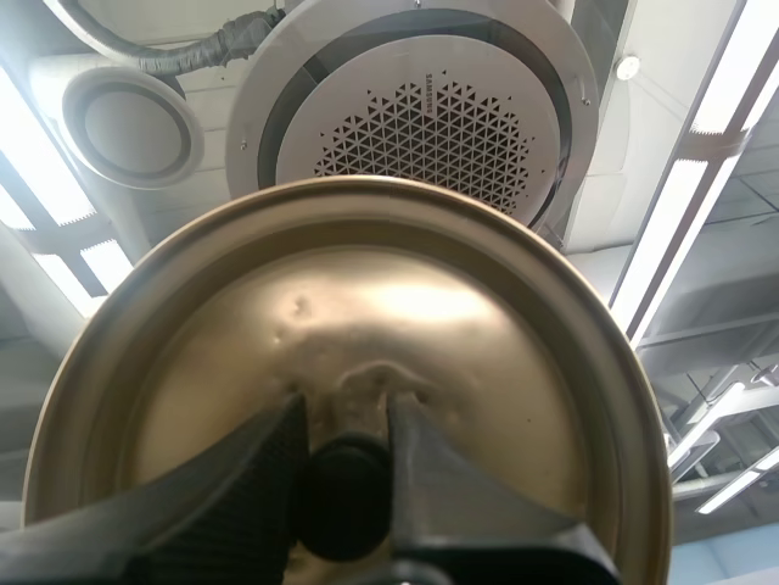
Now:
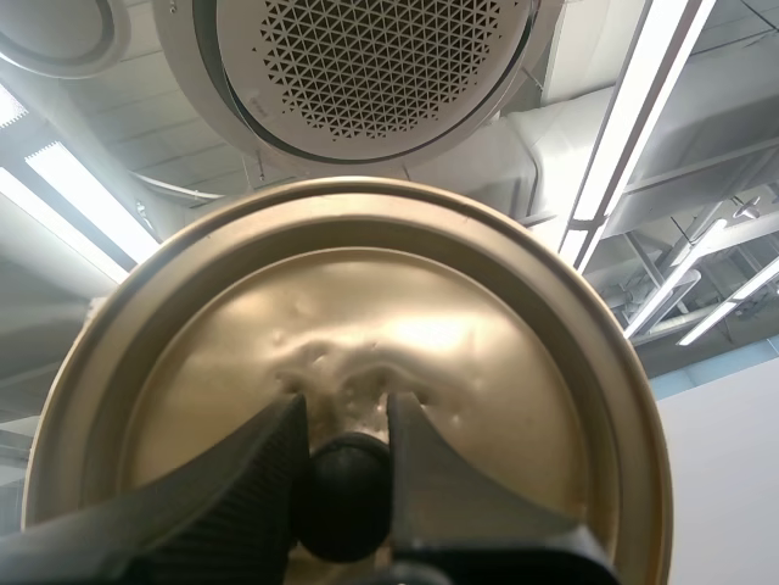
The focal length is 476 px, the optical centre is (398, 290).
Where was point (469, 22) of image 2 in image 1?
[500, 181]
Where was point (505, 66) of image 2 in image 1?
[531, 220]
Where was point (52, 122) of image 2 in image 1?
[114, 222]
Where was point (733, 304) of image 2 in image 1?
[756, 473]
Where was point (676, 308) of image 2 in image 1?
[694, 471]
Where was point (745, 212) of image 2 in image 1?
[763, 379]
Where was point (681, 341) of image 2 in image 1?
[700, 508]
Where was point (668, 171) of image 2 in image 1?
[683, 329]
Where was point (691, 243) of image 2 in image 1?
[709, 403]
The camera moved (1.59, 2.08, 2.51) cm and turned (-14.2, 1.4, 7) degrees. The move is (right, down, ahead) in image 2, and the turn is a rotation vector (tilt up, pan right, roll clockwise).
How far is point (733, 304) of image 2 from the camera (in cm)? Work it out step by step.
In image 1: (756, 473)
Lens distortion: small
With the camera's turn undone = (756, 473) rotated by (14.2, -1.4, -7) degrees = (732, 305)
Parallax in x = 732 - 733 = -1 px, too small to triangulate
Depth by eye ~ 315.0 cm
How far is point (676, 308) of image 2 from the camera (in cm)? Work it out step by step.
In image 1: (694, 471)
Lens distortion: small
With the camera's turn undone = (694, 471) rotated by (14.2, -1.4, -7) degrees = (675, 310)
Parallax in y = 310 - 308 = 2 px, too small to triangulate
Depth by eye ~ 353.0 cm
